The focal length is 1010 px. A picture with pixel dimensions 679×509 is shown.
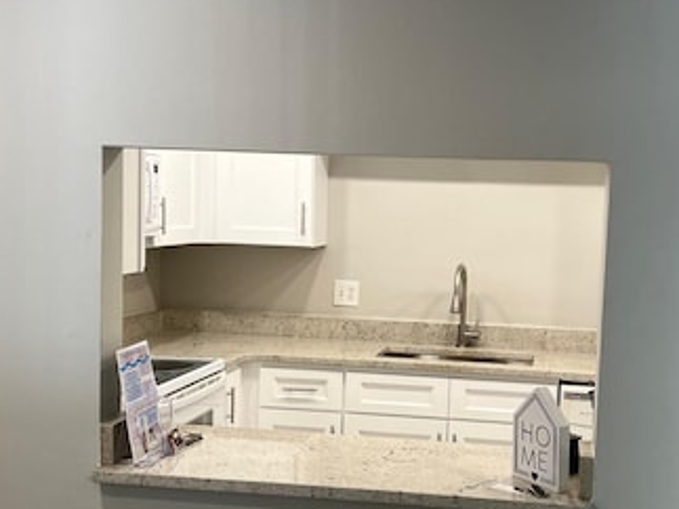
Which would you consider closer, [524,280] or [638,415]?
[638,415]

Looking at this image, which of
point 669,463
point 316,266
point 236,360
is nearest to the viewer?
point 669,463

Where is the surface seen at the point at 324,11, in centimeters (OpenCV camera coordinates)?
(-3, -56, 237)

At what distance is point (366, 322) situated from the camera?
4583mm

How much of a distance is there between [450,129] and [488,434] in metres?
1.88

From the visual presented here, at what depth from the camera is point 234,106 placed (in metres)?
2.42

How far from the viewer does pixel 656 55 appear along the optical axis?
2214 millimetres

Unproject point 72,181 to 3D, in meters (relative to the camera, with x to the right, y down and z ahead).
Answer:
(-0.64, -0.17, 2.52)

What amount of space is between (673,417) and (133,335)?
8.93 ft

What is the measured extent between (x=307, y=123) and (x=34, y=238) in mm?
744

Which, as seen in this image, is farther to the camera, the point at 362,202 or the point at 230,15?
the point at 362,202

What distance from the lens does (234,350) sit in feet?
13.5

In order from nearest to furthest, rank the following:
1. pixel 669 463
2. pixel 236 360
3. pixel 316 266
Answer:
pixel 669 463 < pixel 236 360 < pixel 316 266

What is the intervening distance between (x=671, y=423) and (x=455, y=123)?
2.77 ft

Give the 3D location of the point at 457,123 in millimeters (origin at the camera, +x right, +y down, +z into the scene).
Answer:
(269, -298, 2307)

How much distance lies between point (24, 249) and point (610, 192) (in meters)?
1.42

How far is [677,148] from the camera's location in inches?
87.1

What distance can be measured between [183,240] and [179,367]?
625 millimetres

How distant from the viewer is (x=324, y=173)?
15.0 feet

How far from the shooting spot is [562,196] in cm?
443

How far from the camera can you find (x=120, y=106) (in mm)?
2482

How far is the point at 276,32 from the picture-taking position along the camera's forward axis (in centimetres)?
239

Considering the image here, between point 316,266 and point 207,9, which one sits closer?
point 207,9
